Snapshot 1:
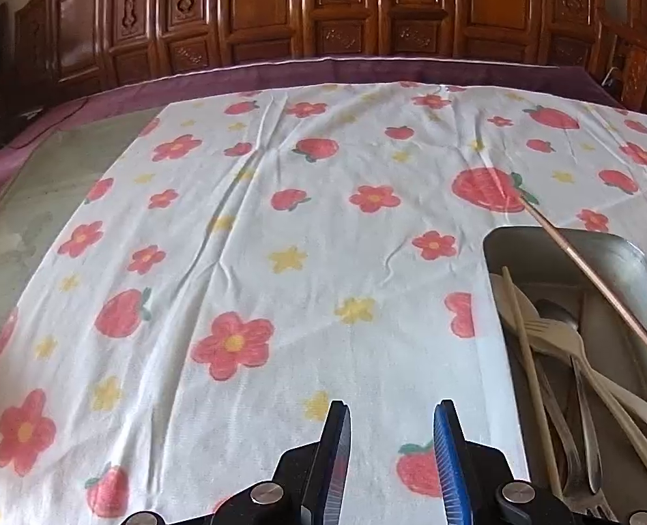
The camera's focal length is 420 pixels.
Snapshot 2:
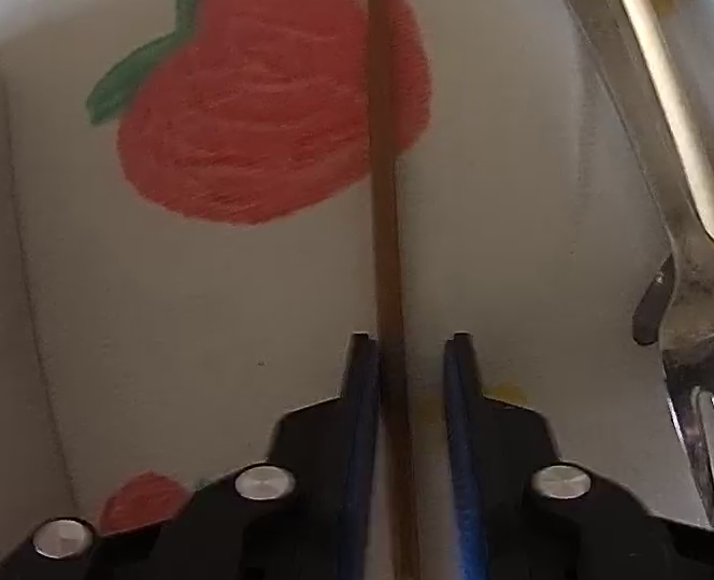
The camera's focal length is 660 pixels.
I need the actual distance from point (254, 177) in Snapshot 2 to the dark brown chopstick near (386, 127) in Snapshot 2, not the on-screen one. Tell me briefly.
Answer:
Looks like 31 mm.
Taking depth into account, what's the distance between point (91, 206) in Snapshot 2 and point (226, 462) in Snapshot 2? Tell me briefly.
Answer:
68 mm
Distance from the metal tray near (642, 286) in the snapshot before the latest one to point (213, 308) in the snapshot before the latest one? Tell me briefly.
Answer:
Best guess: 302 mm.
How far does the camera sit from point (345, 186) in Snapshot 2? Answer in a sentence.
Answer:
The depth is 141 mm.
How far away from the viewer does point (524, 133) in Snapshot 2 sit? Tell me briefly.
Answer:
Roughly 137 mm.
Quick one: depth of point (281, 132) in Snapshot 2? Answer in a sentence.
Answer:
I'd estimate 146 mm.
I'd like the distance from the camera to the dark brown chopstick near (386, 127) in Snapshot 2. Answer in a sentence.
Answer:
I'd say 142 mm.
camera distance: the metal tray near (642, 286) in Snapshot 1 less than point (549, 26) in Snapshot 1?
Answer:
Yes
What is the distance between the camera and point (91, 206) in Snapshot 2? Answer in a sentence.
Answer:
The camera is 150 mm from point (91, 206) in Snapshot 2.
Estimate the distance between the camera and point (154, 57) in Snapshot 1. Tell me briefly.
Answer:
1208 mm, roughly.
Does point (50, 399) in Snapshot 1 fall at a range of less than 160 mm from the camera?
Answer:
No
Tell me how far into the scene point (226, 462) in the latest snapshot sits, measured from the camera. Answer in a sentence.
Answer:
That's 136 mm.
